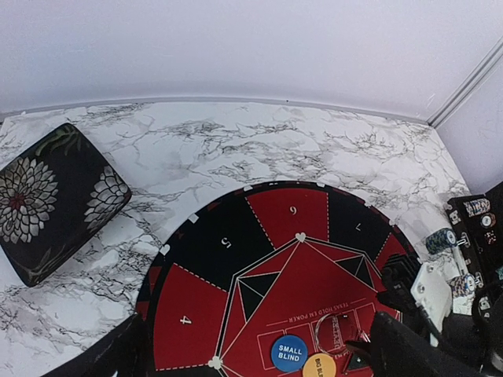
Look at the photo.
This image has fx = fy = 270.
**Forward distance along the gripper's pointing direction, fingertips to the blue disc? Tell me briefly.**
About 11.8 cm.

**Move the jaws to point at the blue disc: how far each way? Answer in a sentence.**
Shift 3.9 cm right and 21.3 cm down.

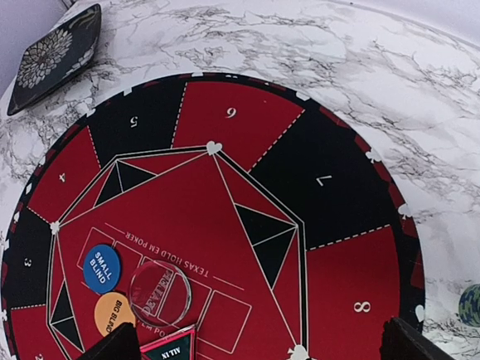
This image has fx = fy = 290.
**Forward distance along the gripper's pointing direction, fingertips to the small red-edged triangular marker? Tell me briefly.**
About 7.4 cm.

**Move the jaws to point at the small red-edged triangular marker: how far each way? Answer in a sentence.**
Shift 7.8 cm left and 13.2 cm down.

